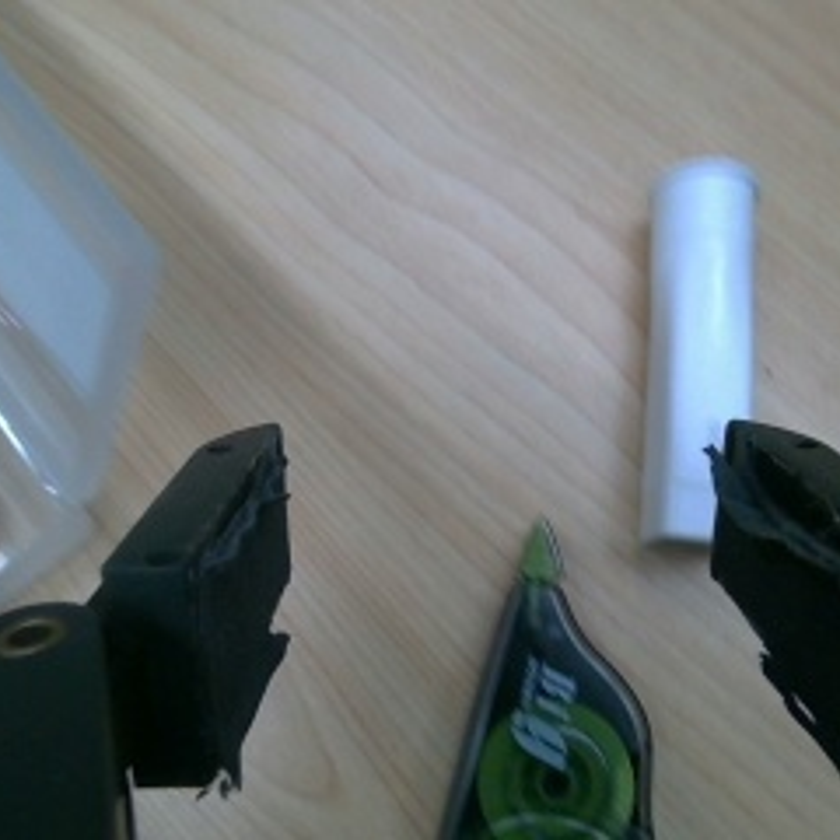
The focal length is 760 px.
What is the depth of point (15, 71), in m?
0.205
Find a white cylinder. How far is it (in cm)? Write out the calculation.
Location: (698, 341)
Endpoints: (694, 542), (708, 157)
Size in pixels = √((708 - 694)² + (542 - 157)²) = 385 px
Real size ≈ 8.9 cm
Distance = focal length · real size / size in pixels = 760 · 8.9 / 385 = 17.6 cm
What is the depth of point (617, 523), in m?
0.178
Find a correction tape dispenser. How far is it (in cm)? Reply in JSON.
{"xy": [551, 726], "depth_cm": 15.1}
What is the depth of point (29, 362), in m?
0.182
